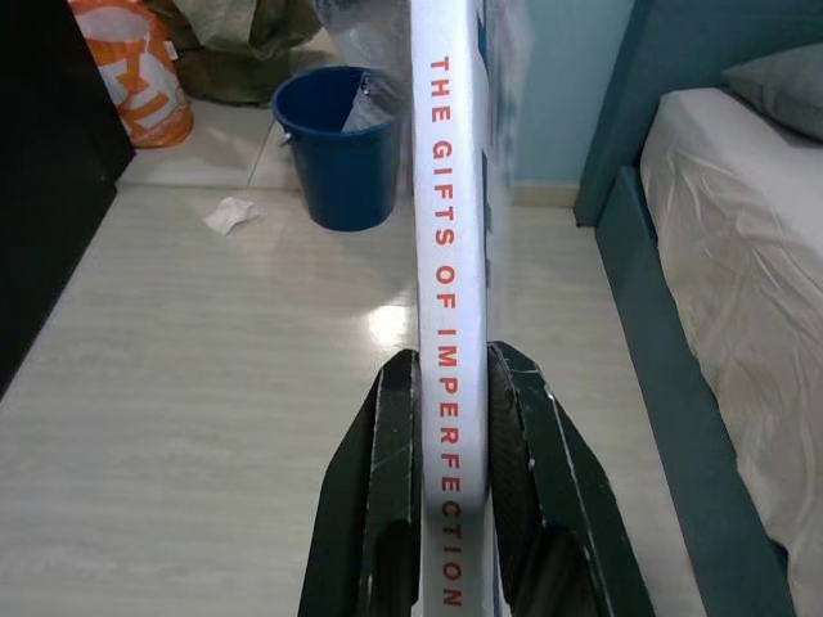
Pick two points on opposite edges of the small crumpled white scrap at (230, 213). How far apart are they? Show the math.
Actual span ≈ 11.8 cm
Endpoints: (208, 227), (251, 201)
Span in the image = √((251 − 208)² + (227 − 201)²) = 50 px
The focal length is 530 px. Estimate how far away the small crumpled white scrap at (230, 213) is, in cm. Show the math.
Distance from the camera = focal length × actual span ÷ span in the image = 530 × 11.8 ÷ 50 = 125.1 cm
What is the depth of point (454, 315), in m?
0.09
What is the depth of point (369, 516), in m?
0.07
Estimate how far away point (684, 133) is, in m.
0.88
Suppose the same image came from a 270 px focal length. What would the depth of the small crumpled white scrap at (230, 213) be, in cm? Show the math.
Distance from the camera = focal length × actual span ÷ span in the image = 270 × 11.8 ÷ 50 = 63.7 cm
